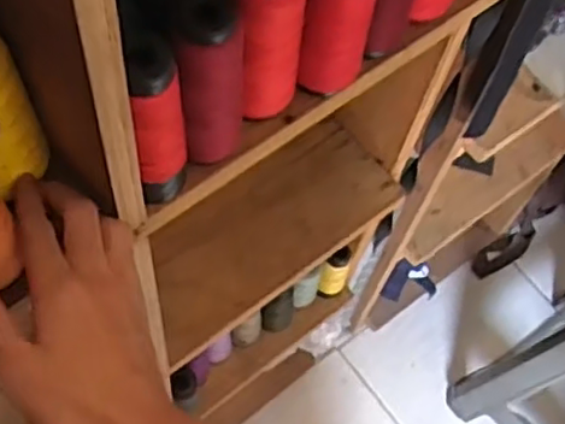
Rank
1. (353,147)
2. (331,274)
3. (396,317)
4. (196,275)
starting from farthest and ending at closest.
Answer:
1. (396,317)
2. (331,274)
3. (353,147)
4. (196,275)

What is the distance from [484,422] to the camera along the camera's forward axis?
1392mm

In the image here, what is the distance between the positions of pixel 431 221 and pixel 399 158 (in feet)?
1.135

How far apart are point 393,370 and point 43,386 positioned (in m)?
1.132

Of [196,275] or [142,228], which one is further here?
[196,275]

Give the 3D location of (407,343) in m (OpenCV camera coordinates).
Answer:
(0.230, 0.243, 1.446)

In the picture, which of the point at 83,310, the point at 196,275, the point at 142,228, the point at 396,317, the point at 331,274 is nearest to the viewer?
the point at 83,310

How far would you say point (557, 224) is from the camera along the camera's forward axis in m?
1.583

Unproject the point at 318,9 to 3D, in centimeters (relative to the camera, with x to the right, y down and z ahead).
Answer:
(2.0, -11.2, 43.6)

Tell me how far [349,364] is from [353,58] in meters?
1.018

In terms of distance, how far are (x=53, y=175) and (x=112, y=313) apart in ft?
0.388

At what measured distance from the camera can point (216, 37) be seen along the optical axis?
0.388 m

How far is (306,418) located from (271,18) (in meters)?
1.095

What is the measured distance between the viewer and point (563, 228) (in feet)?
5.216

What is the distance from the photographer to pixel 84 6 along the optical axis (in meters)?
0.280

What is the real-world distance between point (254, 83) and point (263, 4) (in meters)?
0.063

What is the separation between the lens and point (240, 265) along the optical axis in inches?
30.80

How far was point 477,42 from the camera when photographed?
2.277 feet

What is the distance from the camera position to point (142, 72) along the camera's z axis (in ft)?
1.175

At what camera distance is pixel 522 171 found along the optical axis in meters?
1.251

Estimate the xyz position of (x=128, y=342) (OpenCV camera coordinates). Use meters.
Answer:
(-0.074, 0.063, 0.372)

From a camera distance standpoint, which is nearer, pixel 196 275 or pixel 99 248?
pixel 99 248

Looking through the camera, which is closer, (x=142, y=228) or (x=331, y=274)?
(x=142, y=228)
